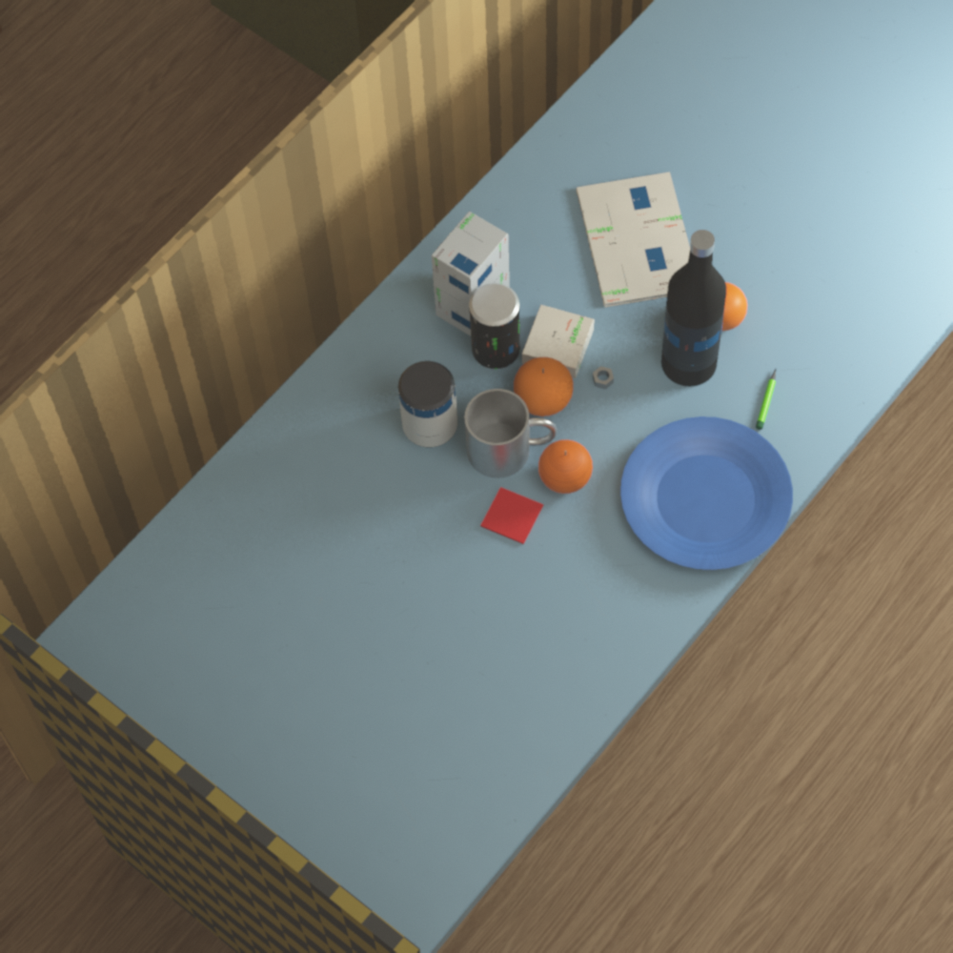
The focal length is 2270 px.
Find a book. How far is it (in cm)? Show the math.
Location: (634, 236)
Edge pixels: (591, 249), (683, 227)
Size in pixels = sqrt((683 - 591)^2 + (249 - 227)^2) = 95 px
Physical size ≈ 13.4 cm
Distance from the camera = focal length * physical size / size in pixels = 2270 * 13.4 / 95 = 320.2 cm
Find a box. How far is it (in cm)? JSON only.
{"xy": [468, 267], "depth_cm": 297.7}
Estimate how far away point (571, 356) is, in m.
3.05
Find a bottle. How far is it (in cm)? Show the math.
Location: (694, 315)
Edge pixels: (666, 304), (723, 311)
Size in pixels = sqrt((723 - 666)^2 + (311 - 304)^2) = 57 px
Physical size ≈ 7.3 cm
Distance from the camera = focal length * physical size / size in pixels = 2270 * 7.3 / 57 = 290.7 cm
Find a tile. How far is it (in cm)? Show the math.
Location: (512, 516)
Edge pixels: (489, 506), (532, 524)
Size in pixels = sqrt((532 - 489)^2 + (524 - 506)^2) = 47 px
Physical size ≈ 6.2 cm
Distance from the camera = focal length * physical size / size in pixels = 2270 * 6.2 / 47 = 299.4 cm
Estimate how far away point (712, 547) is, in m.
2.94
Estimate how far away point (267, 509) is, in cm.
299.2
